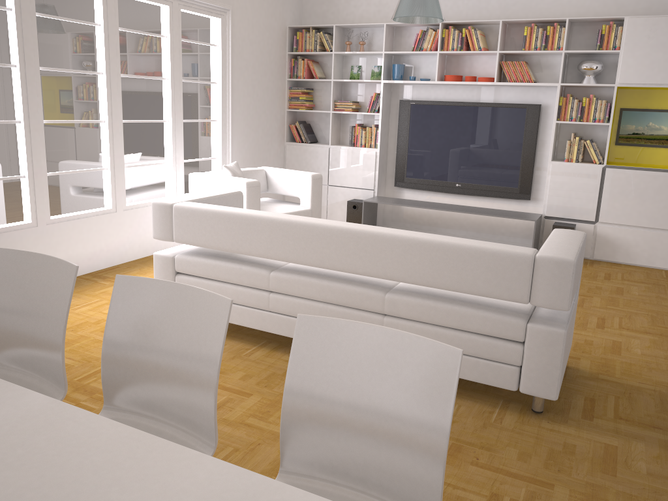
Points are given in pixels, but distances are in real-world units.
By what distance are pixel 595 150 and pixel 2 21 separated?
217 inches

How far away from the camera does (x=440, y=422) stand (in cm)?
143

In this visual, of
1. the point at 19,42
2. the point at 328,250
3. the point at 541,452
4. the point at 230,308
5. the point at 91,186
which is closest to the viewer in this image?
the point at 230,308

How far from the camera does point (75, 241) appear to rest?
4.90m

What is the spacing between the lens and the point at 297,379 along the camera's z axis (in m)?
1.61

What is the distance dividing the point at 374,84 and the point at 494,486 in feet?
18.8

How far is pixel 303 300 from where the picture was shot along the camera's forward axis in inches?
135

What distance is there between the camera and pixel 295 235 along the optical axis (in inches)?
132

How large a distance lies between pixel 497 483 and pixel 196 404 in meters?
1.37

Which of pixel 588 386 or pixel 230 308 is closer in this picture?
pixel 230 308

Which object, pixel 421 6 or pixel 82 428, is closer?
pixel 82 428

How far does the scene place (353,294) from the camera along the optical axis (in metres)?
3.26

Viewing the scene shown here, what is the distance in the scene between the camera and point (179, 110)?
5.81 metres

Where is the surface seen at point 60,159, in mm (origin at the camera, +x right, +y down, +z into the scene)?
(-2226, -643, 4716)

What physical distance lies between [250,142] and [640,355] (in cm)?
480

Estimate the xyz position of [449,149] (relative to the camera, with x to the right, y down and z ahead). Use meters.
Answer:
(1.39, -1.06, 6.92)

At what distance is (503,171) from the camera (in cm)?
669

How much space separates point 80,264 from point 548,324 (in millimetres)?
3877

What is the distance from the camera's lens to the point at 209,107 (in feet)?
20.6

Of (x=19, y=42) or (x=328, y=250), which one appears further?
(x=19, y=42)

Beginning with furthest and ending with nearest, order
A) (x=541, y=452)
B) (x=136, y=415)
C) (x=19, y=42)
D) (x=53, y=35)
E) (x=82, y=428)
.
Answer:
(x=53, y=35)
(x=19, y=42)
(x=541, y=452)
(x=136, y=415)
(x=82, y=428)

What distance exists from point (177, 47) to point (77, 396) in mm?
3796

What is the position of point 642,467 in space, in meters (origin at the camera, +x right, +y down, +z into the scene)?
(1.37, 1.01, 2.56)
